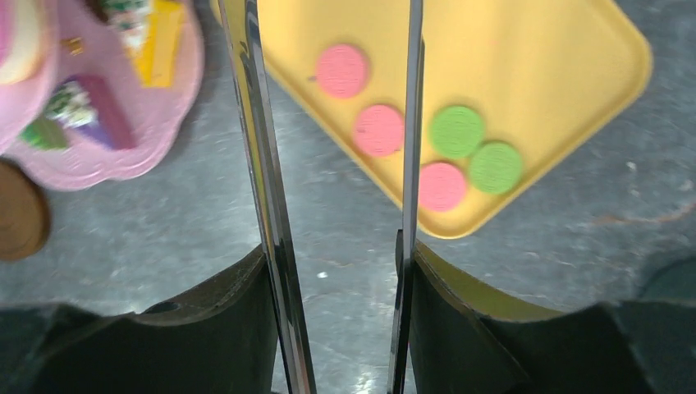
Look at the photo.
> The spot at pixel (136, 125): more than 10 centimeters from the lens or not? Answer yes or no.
Yes
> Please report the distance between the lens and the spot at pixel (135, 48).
Looking through the camera, the spot at pixel (135, 48) is about 11.1 inches away.
